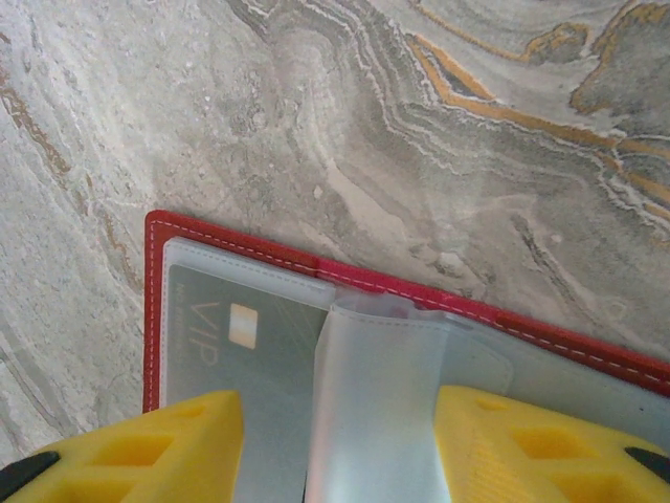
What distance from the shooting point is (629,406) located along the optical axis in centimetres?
7.6

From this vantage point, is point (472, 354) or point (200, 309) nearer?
point (472, 354)

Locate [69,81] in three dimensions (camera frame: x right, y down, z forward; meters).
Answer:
(-0.087, -0.056, 0.132)

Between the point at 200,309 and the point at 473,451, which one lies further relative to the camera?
the point at 200,309

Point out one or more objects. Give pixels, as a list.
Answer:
- raised clear pocket leaf (377, 398)

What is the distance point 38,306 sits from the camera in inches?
6.68

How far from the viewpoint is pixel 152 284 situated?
130mm

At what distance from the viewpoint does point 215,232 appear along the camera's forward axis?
11.4 centimetres

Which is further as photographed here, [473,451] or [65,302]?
[65,302]

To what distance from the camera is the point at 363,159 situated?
94 millimetres

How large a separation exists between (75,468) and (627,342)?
0.097 metres

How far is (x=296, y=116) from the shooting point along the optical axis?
0.099 m

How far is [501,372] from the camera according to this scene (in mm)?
85

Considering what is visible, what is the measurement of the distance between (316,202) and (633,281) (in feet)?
0.223

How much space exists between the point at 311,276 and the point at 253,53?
0.057 m

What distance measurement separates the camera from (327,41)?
0.300 ft

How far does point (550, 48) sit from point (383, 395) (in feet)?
0.253

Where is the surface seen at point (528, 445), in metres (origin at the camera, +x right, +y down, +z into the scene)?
(0.034, 0.035, 0.072)
